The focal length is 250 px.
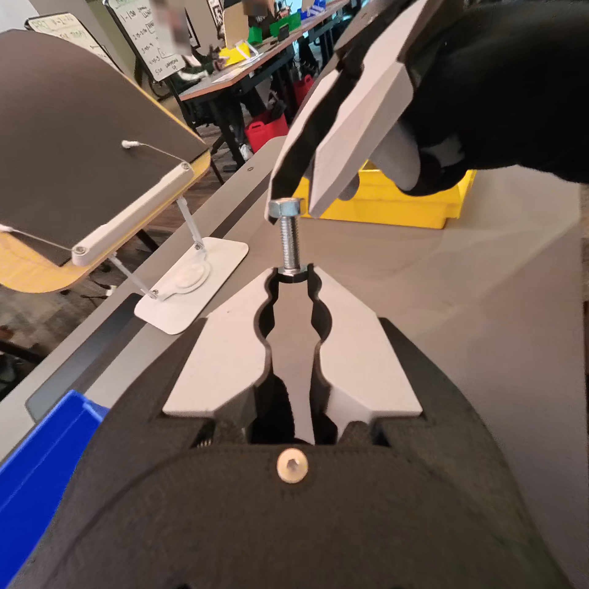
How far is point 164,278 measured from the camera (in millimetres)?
528

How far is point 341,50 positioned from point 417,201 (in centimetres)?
25.3

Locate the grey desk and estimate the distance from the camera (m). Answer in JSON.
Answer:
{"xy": [478, 286], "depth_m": 0.305}

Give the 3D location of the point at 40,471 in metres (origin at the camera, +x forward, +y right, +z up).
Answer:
(0.256, -0.264, -0.184)

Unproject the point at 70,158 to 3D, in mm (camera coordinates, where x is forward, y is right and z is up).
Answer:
(340, -309, 187)

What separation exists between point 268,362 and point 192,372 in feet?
0.073

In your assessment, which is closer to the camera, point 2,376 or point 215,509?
point 215,509

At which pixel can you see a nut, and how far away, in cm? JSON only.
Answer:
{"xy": [291, 271], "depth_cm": 13.5}

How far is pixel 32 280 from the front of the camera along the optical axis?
0.969 feet

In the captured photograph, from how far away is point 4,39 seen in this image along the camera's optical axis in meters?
0.368

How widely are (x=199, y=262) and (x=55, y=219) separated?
0.231 m

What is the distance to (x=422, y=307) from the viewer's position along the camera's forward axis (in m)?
0.312

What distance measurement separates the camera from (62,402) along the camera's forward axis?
26.2 centimetres

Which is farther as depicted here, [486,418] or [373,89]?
[486,418]

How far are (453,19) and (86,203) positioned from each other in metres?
0.414

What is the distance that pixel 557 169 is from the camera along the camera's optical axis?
0.178 m

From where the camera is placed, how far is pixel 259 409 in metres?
0.074

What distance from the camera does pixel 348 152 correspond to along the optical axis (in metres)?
0.101

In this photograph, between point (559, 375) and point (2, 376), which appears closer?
point (559, 375)
